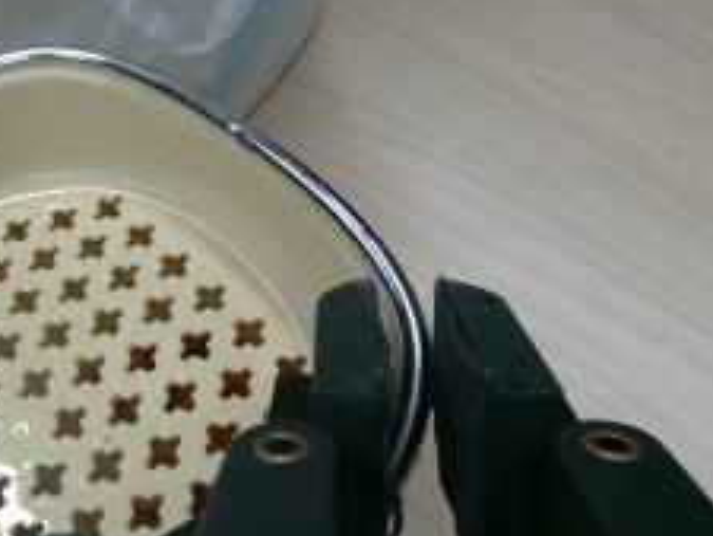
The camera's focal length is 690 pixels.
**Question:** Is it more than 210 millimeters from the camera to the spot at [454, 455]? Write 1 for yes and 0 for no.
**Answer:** 0

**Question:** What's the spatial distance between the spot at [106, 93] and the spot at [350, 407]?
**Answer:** Going straight from the spot at [106, 93] to the spot at [350, 407] covers 113 millimeters.

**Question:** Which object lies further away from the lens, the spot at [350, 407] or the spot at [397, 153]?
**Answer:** Given the spot at [350, 407] and the spot at [397, 153], the farther one from the lens is the spot at [397, 153].

